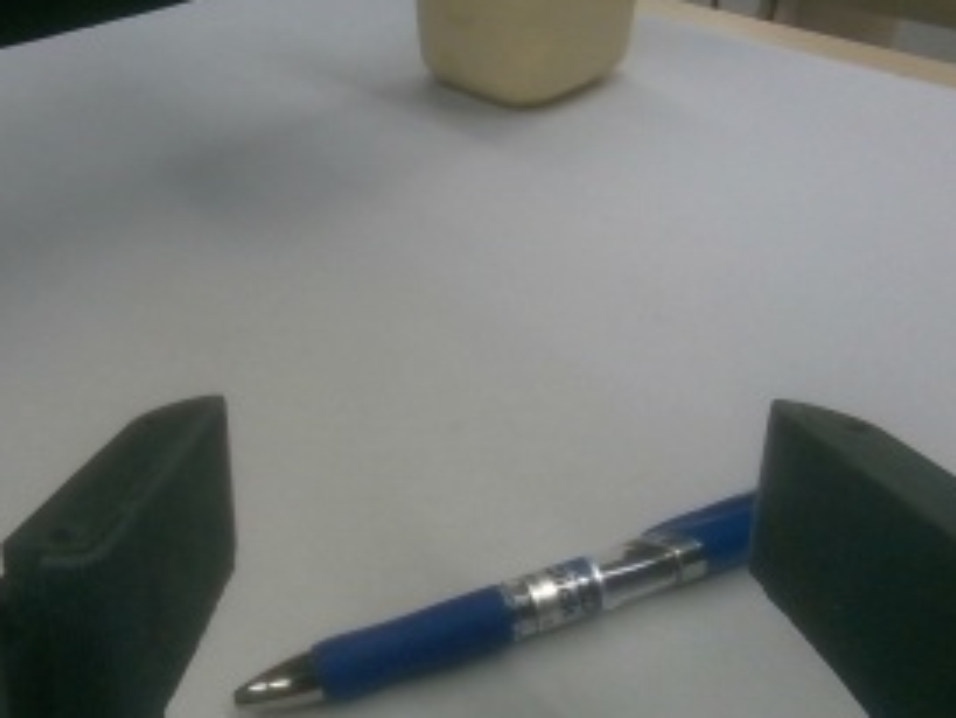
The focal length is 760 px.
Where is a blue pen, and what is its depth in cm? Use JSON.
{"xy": [474, 628], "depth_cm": 14.9}
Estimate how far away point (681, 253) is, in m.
0.259
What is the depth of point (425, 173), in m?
0.311
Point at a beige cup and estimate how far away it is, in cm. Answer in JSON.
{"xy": [527, 29], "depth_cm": 32.3}
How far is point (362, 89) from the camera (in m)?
0.382
